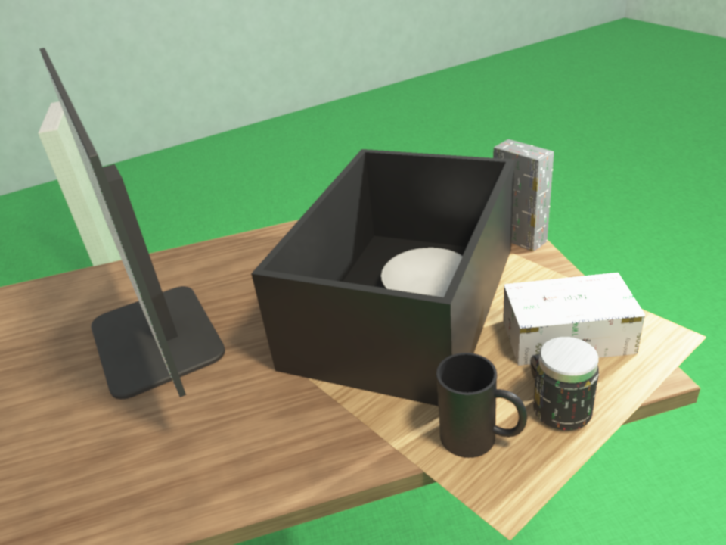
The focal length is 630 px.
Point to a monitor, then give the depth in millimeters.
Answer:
(128, 323), 1011 millimeters

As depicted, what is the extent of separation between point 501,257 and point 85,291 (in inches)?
28.48

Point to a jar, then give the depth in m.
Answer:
(566,383), 0.715 m

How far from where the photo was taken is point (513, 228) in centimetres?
108.6

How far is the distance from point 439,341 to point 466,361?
4.0 centimetres

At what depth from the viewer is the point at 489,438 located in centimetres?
73.5

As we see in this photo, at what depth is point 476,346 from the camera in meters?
0.894

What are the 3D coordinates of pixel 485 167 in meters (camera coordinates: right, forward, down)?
(0.195, 1.005, -0.167)

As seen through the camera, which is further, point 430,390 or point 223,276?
point 223,276

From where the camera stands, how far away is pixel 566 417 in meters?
0.740

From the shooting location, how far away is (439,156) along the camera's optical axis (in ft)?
3.373

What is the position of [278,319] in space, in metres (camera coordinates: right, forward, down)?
(-0.111, 0.832, 0.062)

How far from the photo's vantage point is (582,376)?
0.707 metres

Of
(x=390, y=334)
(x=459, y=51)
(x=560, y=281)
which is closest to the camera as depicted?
(x=390, y=334)

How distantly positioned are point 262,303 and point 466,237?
422 mm

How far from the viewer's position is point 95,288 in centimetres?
112.3

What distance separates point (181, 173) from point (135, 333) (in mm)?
2391

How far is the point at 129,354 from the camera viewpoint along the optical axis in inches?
37.29

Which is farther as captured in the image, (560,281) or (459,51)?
(459,51)
